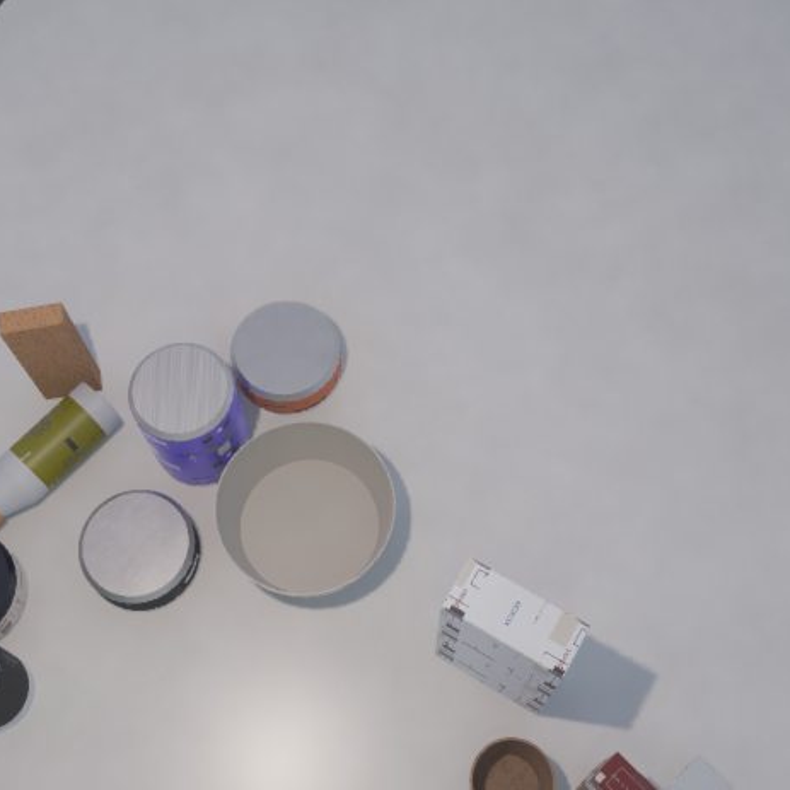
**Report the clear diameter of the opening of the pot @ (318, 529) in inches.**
5.0

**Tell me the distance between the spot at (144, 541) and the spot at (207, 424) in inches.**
4.4

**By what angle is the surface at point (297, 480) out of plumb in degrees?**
90

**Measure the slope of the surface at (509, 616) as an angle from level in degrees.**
0

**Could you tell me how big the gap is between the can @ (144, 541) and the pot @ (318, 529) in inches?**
0.9

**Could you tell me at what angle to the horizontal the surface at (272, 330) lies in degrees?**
0

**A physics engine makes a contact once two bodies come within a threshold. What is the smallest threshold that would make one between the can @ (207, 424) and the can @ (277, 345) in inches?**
0.4

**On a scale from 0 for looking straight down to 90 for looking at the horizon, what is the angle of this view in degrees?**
22

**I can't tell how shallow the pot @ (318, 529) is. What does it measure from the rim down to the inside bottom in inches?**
2.0

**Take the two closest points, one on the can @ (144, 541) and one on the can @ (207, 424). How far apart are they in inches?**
0.7

